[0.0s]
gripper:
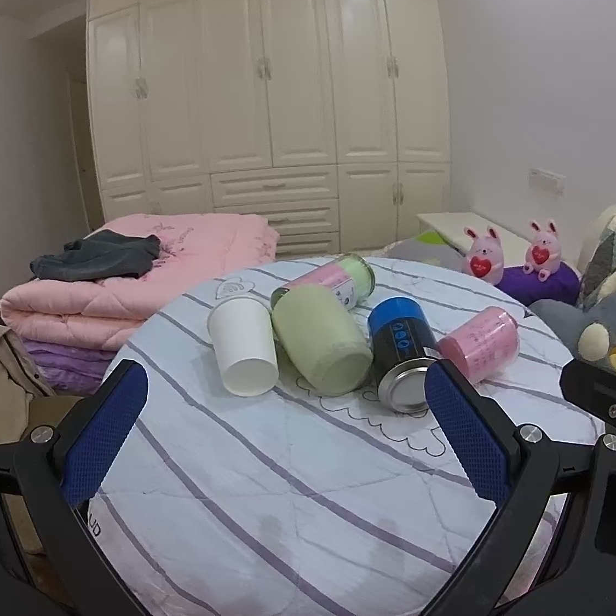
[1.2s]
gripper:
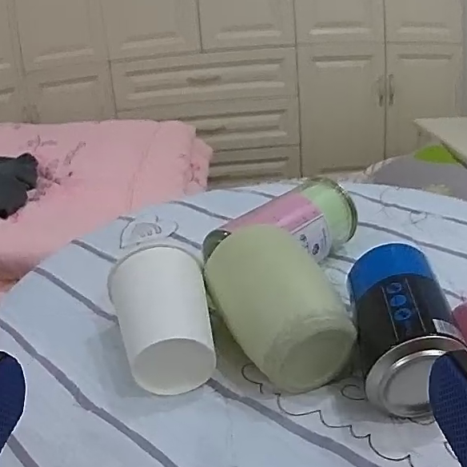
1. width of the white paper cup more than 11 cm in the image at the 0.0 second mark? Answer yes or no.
No
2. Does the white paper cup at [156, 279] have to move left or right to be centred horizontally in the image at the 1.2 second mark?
Right
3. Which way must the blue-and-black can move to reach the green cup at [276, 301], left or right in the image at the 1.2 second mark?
Left
